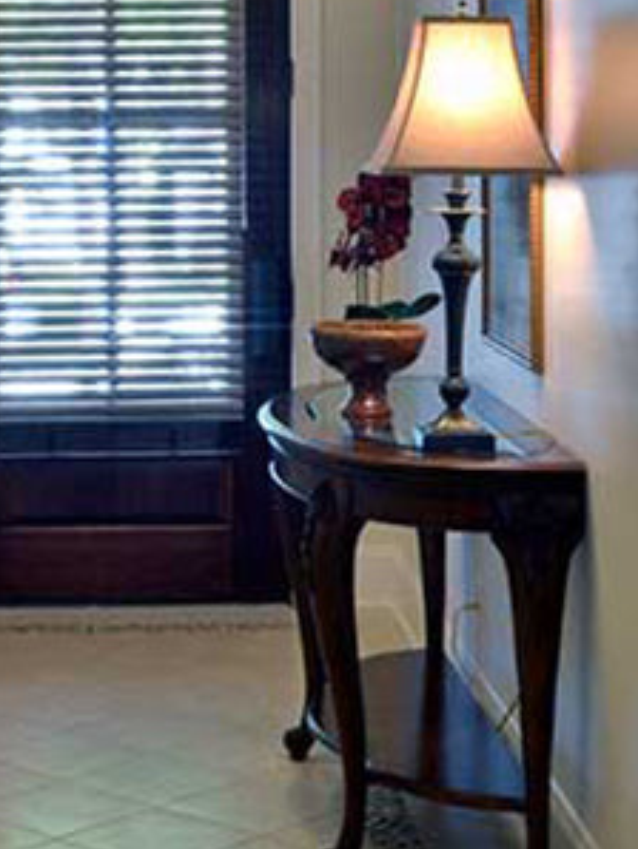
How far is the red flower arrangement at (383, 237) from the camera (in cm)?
372.1
